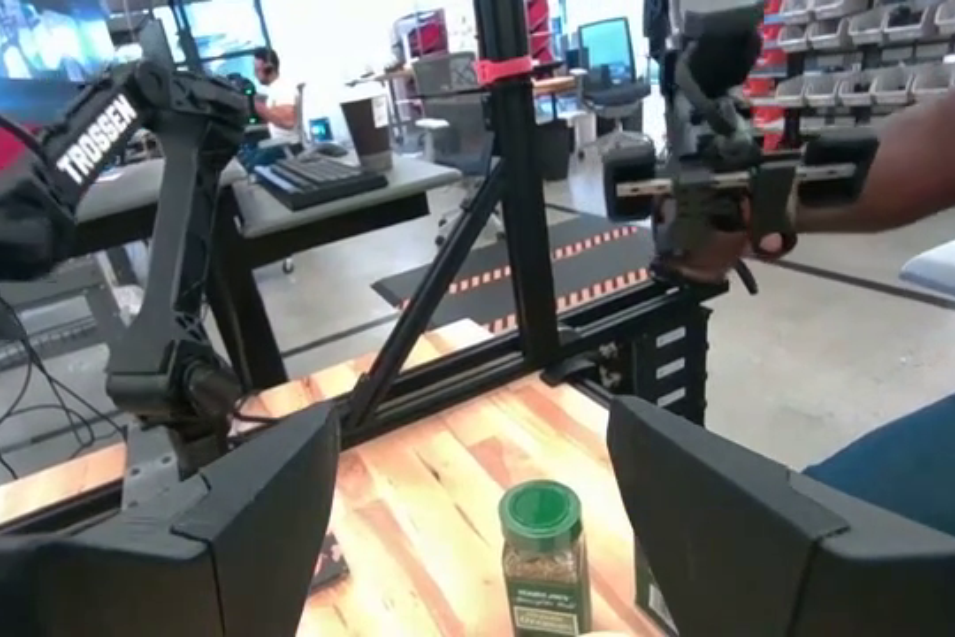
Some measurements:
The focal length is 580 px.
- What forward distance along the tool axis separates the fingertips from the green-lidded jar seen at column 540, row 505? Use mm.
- approx. 163 millimeters
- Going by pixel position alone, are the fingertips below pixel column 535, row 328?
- yes
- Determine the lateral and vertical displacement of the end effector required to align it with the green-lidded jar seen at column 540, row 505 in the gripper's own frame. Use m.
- 0.050 meters right / 0.143 meters down
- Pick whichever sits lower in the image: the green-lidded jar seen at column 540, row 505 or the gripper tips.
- the green-lidded jar seen at column 540, row 505
